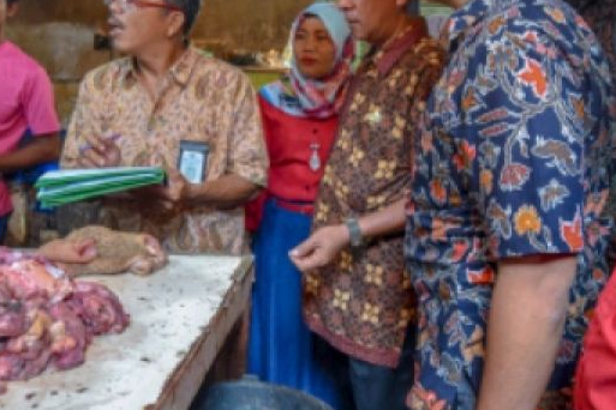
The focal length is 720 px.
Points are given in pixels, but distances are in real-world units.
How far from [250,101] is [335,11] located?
76cm

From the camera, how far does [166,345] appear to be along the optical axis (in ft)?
5.12

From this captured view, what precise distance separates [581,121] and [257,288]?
7.86 feet

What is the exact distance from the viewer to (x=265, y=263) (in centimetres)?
354

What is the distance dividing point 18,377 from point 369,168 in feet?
4.65

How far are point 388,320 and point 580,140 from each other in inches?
49.1

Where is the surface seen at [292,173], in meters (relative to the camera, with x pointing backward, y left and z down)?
(-3.49, 0.07, -0.16)

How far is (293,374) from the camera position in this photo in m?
3.47

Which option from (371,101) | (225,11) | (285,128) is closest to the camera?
(371,101)

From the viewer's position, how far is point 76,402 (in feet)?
4.31

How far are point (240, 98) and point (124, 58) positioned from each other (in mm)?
594

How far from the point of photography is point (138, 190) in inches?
111

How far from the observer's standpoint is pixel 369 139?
253cm

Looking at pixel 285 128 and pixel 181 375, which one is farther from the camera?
pixel 285 128

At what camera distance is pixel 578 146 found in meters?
1.35

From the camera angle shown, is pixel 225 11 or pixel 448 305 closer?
pixel 448 305

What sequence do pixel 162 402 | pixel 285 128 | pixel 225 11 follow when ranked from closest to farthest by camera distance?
pixel 162 402 < pixel 285 128 < pixel 225 11

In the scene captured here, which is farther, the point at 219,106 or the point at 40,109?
the point at 40,109

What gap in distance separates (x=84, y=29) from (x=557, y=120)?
7476mm

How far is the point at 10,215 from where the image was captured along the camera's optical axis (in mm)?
3744

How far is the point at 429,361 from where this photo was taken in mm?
1644

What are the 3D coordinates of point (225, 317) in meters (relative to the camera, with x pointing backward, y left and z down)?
(-1.87, 0.21, 0.28)

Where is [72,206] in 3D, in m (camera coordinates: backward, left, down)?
(-3.28, 1.05, 0.00)
